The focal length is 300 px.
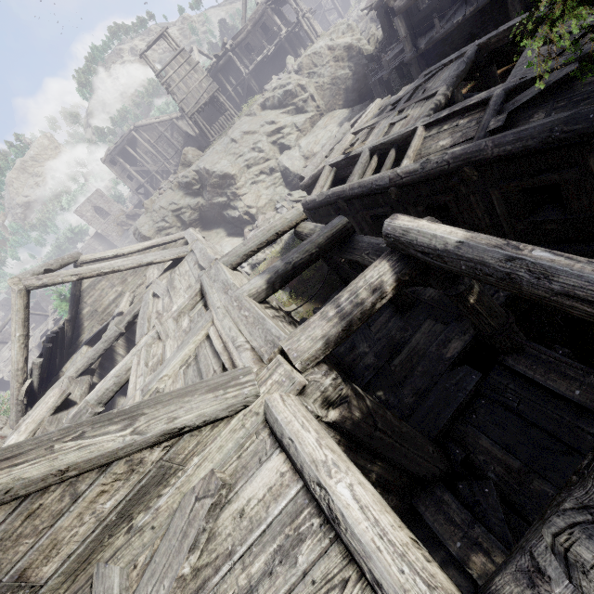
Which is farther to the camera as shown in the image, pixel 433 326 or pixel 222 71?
pixel 222 71

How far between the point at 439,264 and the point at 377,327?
403 centimetres

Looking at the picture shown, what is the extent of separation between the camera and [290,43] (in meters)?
30.2

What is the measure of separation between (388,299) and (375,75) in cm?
2190

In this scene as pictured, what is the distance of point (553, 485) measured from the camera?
3578mm

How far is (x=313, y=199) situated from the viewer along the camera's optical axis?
1156 centimetres

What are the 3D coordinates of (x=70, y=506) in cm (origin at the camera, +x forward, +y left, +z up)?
(260, 199, -183)

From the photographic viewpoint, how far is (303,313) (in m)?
13.1

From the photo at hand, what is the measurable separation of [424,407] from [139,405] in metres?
4.28

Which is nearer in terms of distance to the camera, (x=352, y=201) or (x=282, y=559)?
(x=282, y=559)

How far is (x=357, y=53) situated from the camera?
2386 centimetres

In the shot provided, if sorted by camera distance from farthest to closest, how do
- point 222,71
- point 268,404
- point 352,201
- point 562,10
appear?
point 222,71 → point 352,201 → point 562,10 → point 268,404

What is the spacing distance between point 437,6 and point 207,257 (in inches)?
784

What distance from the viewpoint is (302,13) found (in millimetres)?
27594

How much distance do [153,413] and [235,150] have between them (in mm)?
22940

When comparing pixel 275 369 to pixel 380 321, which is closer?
pixel 275 369

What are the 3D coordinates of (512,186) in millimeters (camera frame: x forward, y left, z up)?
(6504, -4725, 2429)

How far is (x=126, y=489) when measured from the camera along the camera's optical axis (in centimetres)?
277

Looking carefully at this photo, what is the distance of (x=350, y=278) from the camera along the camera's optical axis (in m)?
8.45

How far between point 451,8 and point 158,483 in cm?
2413

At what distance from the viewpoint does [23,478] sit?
7.68 feet

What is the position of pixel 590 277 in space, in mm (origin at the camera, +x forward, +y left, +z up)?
(2023, -2001, 130)

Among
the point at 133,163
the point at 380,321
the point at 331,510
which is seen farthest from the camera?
the point at 133,163
